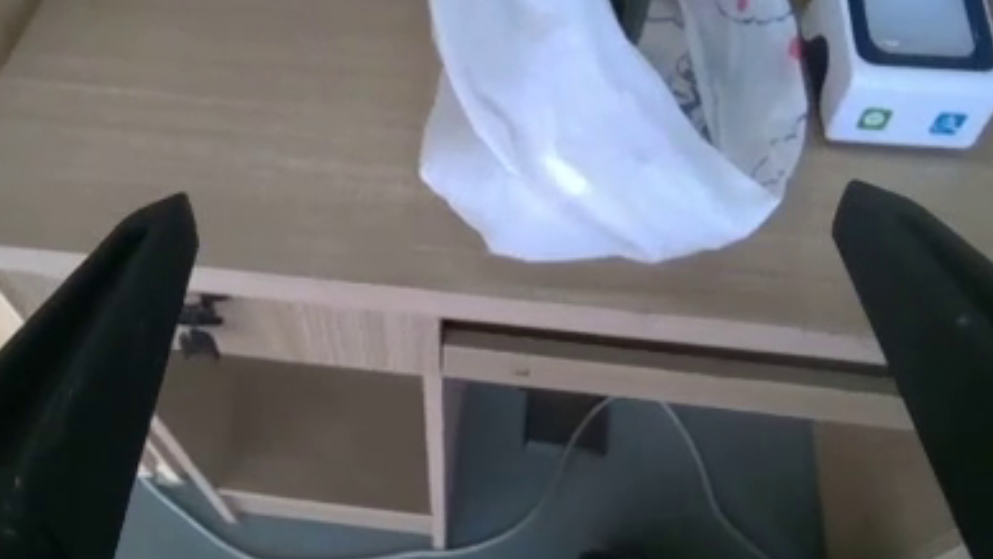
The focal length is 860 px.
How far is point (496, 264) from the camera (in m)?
0.46
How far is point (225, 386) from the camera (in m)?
0.96
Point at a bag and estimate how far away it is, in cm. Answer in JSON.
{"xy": [613, 149], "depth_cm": 41.5}
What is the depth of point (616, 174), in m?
0.42
